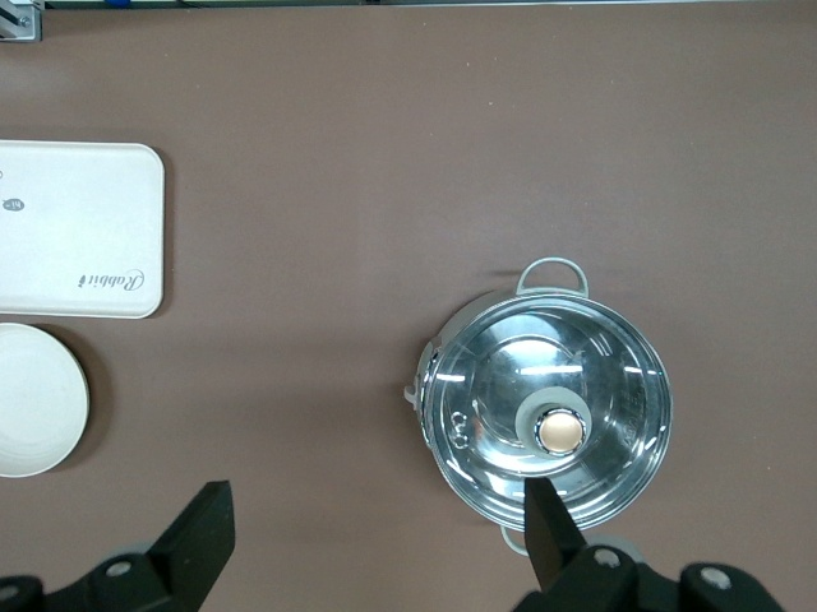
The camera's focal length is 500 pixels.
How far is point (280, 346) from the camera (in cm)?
63.0
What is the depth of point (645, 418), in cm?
49.6
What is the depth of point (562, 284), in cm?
60.9
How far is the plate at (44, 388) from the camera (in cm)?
64.4
